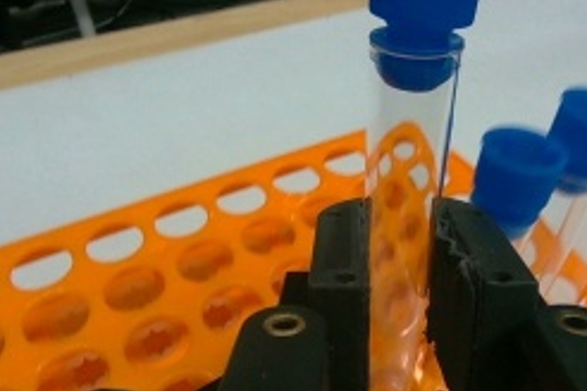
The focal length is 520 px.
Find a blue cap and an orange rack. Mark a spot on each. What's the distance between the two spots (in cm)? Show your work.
Blue cap: pixel (521, 160), depth: about 9.6 cm
Orange rack: pixel (106, 303), depth: about 15.3 cm
Difference in the image plane: about 11.0 cm
Depth difference = 15.3 - 9.6 = 5.7 cm
Distance = sqrt(difference in the image plane^2 + depth difference^2) = sqrt(11.0^2 + 5.7^2) = 12.4 cm
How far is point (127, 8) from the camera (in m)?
1.852
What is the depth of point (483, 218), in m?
0.091
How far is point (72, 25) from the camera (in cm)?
177.1
